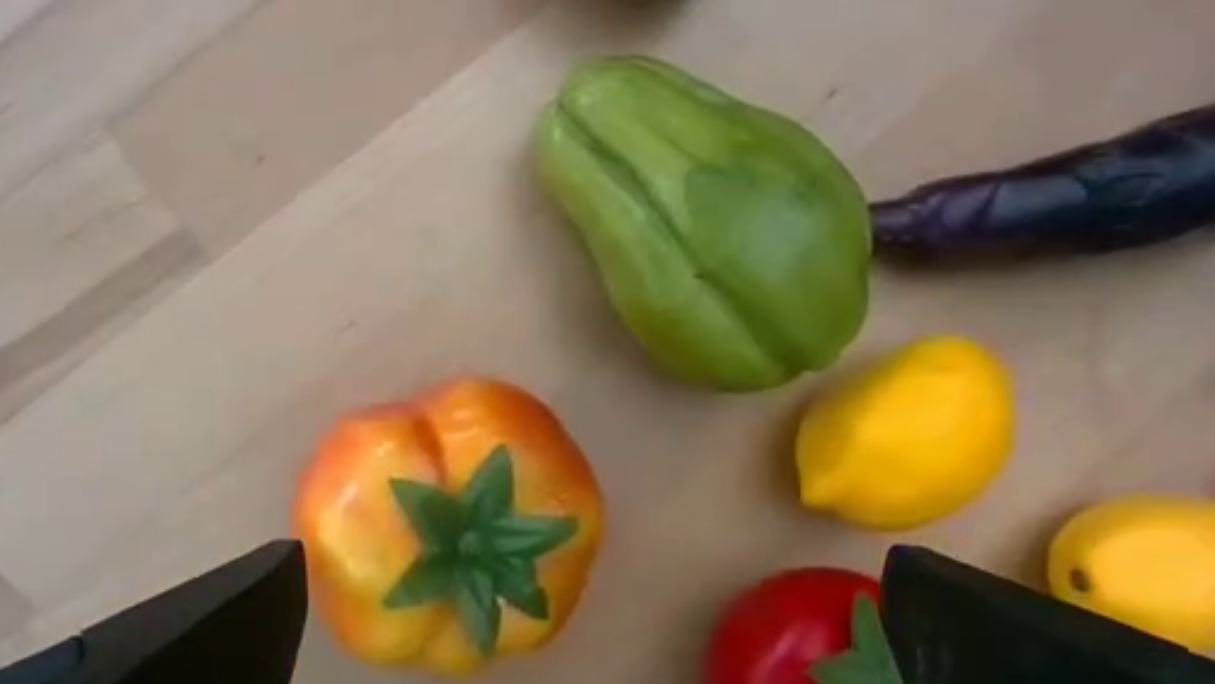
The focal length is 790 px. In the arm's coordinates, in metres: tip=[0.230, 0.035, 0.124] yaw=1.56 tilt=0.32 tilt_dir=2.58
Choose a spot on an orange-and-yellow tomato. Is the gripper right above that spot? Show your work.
Orange-and-yellow tomato: at (445, 520)
Going straight down, the gripper lands at: (489, 500)
Error right in the picture ≈ -0.011 m
Error up in the picture ≈ -0.005 m
Picture right, in the arm's axes = (cos(yaw), sin(yaw)) = (cos(1.56), sin(1.56)) = (0.011, 1.000)
Picture up, in the arm's axes = (-sin(yaw), cos(yaw)) = (-1.000, 0.011)
Move = error right × picture right + error up × picture up = -0.011 × (0.011, 1.000) + (-0.005) × (-1.000, 0.011) = (0.005, -0.011) m
Target = tip + move = (0.230, 0.035) + (0.005, -0.011) = (0.235, 0.024) m
Length of the move = √(0.005² + (-0.011)²) = 0.012 m
Lined up (within 0.02 m)? 0.012 < 0.02, so yes
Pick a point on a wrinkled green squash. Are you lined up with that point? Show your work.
Wrinkled green squash: at (714, 219)
Going straight down, the gripper lands at: (489, 500)
Error right in the picture ≈ 0.057 m
Error up in the picture ≈ 0.066 m
Picture right, in the arm's axes = (cos(yaw), sin(yaw)) = (cos(1.56), sin(1.56)) = (0.011, 1.000)
Picture up, in the arm's axes = (-sin(yaw), cos(yaw)) = (-1.000, 0.011)
Move = error right × picture right + error up × picture up = 0.057 × (0.011, 1.000) + 0.066 × (-1.000, 0.011) = (-0.065, 0.058) m
Target = tip + move = (0.230, 0.035) + (-0.065, 0.058) = (0.165, 0.093) m
Length of the move = √((-0.065)² + 0.058²) = 0.087 m
Lined up (within 0.02 m)? 0.087 ≥ 0.02, so no
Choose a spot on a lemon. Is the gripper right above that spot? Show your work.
Lemon: at (903, 428)
Going straight down, the gripper lands at: (489, 500)
Error right in the picture ≈ 0.120 m
Error up in the picture ≈ 0.013 m
Picture right, in the arm's axes = (cos(yaw), sin(yaw)) = (cos(1.56), sin(1.56)) = (0.011, 1.000)
Picture up, in the arm's axes = (-sin(yaw), cos(yaw)) = (-1.000, 0.011)
Move = error right × picture right + error up × picture up = 0.120 × (0.011, 1.000) + 0.013 × (-1.000, 0.011) = (-0.012, 0.120) m
Target = tip + move = (0.230, 0.035) + (-0.012, 0.120) = (0.218, 0.155) m
Length of the move = √((-0.012)² + 0.120²) = 0.121 m
Lined up (within 0.02 m)? 0.121 ≥ 0.02, so no
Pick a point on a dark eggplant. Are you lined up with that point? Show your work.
Dark eggplant: at (1102, 185)
Going straight down, the gripper lands at: (489, 500)
Error right in the picture ≈ 0.179 m
Error up in the picture ≈ 0.081 m
Picture right, in the arm's axes = (cos(yaw), sin(yaw)) = (cos(1.56), sin(1.56)) = (0.011, 1.000)
Picture up, in the arm's axes = (-sin(yaw), cos(yaw)) = (-1.000, 0.011)
Move = error right × picture right + error up × picture up = 0.179 × (0.011, 1.000) + 0.081 × (-1.000, 0.011) = (-0.079, 0.180) m
Target = tip + move = (0.230, 0.035) + (-0.079, 0.180) = (0.151, 0.215) m
Length of the move = √((-0.079)² + 0.180²) = 0.197 m
Lined up (within 0.02 m)? 0.197 ≥ 0.02, so no
